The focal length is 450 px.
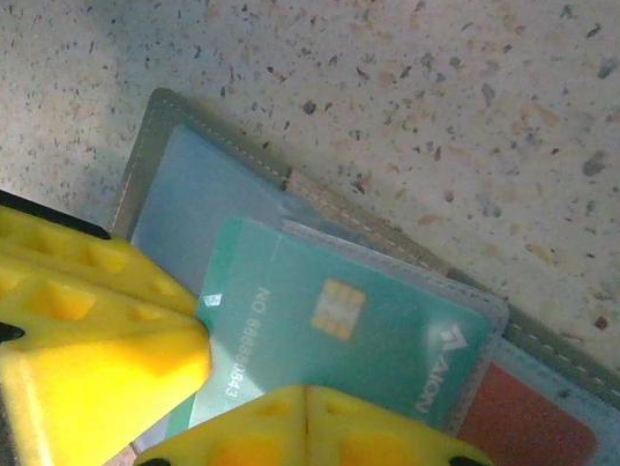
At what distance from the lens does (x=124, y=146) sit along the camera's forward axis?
15.5cm

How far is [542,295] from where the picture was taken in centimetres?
8.4

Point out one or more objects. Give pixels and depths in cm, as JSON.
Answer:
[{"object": "red-orange card", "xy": [520, 434], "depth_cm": 8.0}, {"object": "thin teal plastic credit card", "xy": [323, 330], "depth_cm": 8.8}, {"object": "speckled table", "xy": [450, 75], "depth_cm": 9.4}]

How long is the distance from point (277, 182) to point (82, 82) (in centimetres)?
10.4

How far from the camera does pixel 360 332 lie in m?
0.086

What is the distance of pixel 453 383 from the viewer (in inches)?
3.19

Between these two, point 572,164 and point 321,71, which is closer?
point 572,164

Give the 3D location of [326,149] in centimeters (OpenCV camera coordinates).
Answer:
(0.4, -2.0, 11.0)

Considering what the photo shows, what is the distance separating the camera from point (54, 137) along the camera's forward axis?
18.2cm

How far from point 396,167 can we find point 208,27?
0.074 m

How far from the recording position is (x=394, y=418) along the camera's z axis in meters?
0.074

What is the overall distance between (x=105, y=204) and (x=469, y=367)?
13.5 centimetres

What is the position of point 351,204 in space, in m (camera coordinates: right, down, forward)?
(0.010, -0.007, 0.106)

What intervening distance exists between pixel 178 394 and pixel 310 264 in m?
0.039

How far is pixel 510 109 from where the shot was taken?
8.7 cm

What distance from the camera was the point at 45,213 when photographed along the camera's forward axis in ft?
0.352

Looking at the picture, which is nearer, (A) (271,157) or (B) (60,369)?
(B) (60,369)

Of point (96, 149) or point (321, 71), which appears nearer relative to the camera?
point (321, 71)
